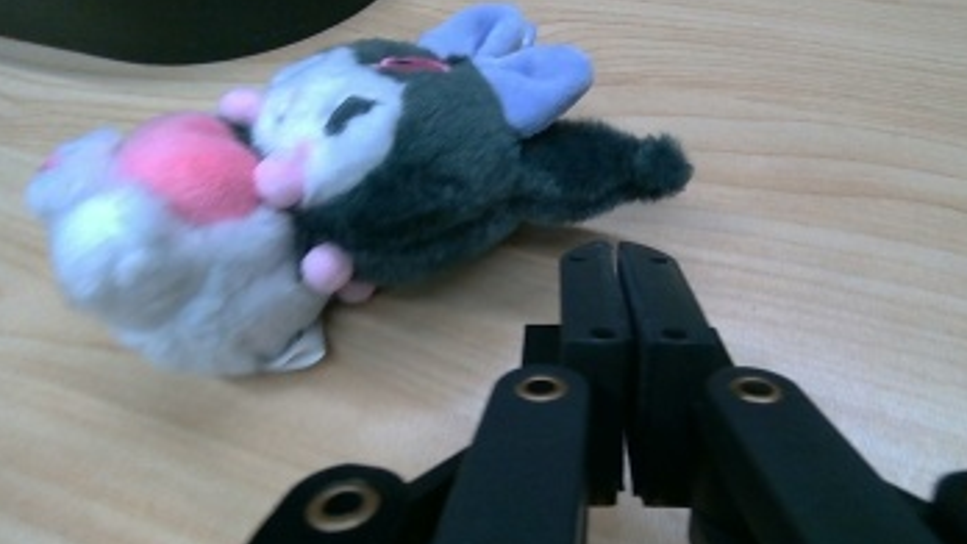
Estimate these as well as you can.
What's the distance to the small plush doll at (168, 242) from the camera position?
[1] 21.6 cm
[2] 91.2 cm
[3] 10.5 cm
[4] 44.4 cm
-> [3] 10.5 cm
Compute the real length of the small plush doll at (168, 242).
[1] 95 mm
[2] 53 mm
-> [2] 53 mm
